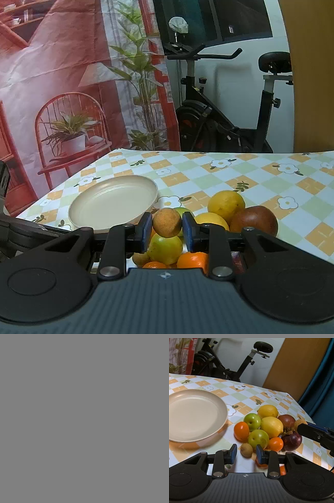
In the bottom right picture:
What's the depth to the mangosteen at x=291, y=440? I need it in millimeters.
Looks like 212 millimeters.

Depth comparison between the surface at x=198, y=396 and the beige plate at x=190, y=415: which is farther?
The surface at x=198, y=396 is further away.

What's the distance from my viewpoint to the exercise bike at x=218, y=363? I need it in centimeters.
I'd say 91.3 centimeters.

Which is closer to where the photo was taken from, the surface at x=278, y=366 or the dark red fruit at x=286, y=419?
The dark red fruit at x=286, y=419, it seems.

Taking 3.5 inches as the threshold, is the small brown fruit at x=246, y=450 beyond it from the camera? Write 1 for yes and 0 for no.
1

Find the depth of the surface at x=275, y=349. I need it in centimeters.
Estimated at 96.6 centimeters.

